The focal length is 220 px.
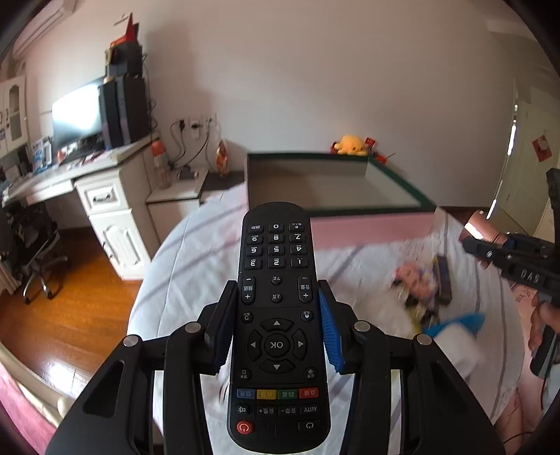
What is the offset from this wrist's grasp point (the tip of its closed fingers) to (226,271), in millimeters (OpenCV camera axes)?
(-52, 10, 96)

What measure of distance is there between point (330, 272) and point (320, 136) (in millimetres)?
1253

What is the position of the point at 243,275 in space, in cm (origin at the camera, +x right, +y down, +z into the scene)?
(-1.7, 2.4, 11.3)

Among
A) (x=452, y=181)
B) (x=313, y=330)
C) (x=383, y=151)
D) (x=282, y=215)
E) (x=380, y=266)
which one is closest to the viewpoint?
(x=313, y=330)

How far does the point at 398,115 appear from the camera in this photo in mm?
1213

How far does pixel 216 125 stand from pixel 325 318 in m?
1.31

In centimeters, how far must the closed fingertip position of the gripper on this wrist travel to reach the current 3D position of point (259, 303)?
3.0

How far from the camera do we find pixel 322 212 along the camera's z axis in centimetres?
23.5

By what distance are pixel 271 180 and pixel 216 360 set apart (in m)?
0.38

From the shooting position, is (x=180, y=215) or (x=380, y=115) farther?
(x=380, y=115)

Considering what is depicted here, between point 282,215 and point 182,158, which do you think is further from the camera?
point 182,158

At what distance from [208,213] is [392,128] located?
5.007 feet

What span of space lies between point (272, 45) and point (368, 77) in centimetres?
64.9

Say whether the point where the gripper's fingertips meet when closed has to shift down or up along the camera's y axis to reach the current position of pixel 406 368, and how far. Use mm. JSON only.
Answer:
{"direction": "down", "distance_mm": 16}

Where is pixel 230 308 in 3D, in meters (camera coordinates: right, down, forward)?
(-0.020, 0.035, 0.089)

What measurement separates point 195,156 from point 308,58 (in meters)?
0.94

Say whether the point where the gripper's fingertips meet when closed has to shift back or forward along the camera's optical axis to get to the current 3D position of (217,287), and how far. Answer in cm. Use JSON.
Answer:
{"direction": "forward", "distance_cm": 7.8}

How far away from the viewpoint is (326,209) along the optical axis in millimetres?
235

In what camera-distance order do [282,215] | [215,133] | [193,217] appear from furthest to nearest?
[215,133]
[193,217]
[282,215]

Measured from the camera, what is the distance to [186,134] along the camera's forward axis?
44.85 inches

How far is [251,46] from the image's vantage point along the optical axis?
0.89 meters

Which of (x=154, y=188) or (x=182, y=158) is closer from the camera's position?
(x=154, y=188)

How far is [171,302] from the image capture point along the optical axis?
187 mm

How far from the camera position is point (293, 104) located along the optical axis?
3.728 feet

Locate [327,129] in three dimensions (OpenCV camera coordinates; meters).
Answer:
(0.336, -0.646, 1.250)

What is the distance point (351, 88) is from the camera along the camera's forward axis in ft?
3.60

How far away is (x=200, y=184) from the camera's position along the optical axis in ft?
3.58
